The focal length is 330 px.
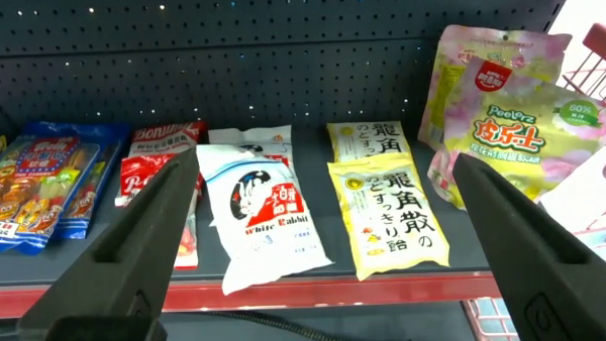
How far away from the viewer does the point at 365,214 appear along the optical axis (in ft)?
1.46

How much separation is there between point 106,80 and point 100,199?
185mm

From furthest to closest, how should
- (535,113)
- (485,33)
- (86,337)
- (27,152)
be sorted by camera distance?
(27,152), (485,33), (535,113), (86,337)

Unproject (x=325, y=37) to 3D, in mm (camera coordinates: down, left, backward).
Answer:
(-191, -33, -481)

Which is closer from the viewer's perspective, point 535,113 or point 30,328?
point 30,328

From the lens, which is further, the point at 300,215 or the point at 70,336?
the point at 300,215

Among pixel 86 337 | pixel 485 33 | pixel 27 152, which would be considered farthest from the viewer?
pixel 27 152

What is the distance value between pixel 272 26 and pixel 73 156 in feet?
1.18

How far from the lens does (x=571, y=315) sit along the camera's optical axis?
70 millimetres

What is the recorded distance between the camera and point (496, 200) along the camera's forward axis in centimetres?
10.0

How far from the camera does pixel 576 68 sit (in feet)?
1.52

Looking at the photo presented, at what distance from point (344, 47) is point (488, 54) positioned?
197mm

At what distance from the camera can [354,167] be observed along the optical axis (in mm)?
506

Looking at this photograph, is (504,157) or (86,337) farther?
(504,157)

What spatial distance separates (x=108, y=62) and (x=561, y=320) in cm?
57.9

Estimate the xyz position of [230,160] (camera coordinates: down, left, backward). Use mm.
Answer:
(-12, 97, -445)

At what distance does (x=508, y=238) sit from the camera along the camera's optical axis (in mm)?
94

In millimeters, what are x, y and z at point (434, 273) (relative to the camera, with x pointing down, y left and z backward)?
(129, -163, -408)

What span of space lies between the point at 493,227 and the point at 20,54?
24.97 inches

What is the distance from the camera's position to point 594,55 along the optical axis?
0.44m

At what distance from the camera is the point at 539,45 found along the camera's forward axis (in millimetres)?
445

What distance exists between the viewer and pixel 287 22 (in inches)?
18.27

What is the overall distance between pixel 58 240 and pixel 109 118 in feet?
0.72
